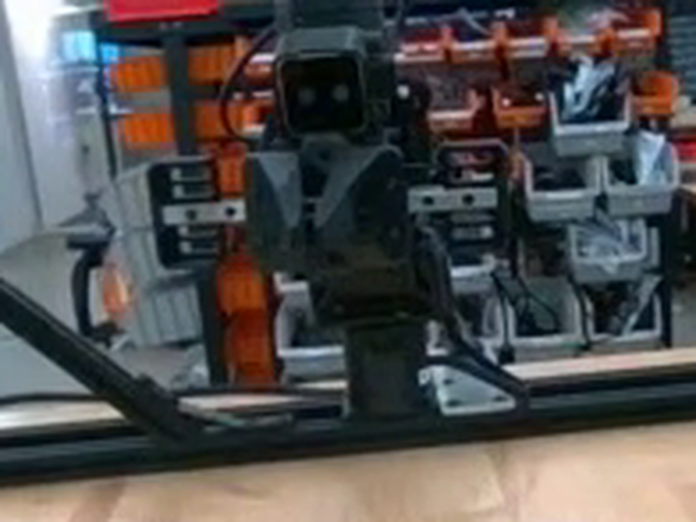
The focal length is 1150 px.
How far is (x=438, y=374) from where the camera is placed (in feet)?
2.569

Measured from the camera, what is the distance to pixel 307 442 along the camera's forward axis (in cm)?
73.7

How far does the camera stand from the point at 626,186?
2.162 metres

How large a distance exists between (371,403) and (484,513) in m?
0.149

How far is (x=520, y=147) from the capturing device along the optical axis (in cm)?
220.5

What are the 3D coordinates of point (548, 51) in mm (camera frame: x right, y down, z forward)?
(376, -381, 2174)

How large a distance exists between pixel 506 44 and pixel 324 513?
5.474ft

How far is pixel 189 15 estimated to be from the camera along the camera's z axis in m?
2.561

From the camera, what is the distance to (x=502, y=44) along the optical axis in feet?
7.183

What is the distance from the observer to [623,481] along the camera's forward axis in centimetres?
64.1

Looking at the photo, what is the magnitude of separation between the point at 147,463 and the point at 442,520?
0.728 feet

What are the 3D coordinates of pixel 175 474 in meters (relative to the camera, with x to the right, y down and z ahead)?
(-0.110, 0.138, 0.735)

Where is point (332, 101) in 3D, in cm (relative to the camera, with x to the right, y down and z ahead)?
(-0.7, -8.1, 61.4)

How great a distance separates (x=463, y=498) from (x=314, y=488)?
3.71 inches

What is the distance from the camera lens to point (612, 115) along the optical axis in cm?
217.2

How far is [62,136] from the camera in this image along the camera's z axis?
5.331m
